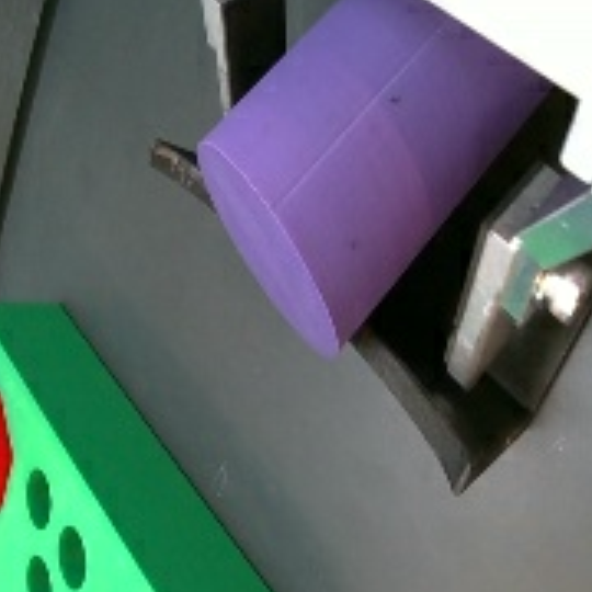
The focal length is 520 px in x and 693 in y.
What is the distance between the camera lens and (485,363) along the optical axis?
0.430 ft

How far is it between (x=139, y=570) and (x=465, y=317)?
0.153 m

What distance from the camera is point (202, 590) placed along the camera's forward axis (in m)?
0.212

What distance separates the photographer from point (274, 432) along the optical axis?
0.231 metres

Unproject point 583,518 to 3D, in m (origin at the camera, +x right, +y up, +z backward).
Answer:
(0.093, -0.054, -0.159)

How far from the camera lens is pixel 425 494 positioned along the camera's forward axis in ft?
0.622

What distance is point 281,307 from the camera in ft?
0.465

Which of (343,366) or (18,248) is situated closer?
(343,366)

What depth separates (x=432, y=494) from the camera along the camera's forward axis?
0.617 ft

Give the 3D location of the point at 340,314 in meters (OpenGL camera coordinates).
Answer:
(0.010, -0.003, -0.111)

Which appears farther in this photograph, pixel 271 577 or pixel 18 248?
pixel 18 248

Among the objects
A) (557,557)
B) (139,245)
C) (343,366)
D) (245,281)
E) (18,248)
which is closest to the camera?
(557,557)

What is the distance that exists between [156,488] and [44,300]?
0.150m

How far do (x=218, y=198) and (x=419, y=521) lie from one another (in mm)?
121

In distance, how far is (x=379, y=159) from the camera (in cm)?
10.9

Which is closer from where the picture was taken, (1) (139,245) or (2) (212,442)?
(2) (212,442)

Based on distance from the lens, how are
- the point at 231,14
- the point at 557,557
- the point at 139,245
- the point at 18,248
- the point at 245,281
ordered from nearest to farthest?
1. the point at 231,14
2. the point at 557,557
3. the point at 245,281
4. the point at 139,245
5. the point at 18,248

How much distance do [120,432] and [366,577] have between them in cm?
13.6

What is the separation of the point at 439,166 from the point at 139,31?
0.739 feet

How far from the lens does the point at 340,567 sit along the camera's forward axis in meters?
0.210

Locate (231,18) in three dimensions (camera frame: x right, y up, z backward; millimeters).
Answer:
(-17, 54, -138)

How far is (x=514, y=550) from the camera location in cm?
17.1

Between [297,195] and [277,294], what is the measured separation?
0.036m
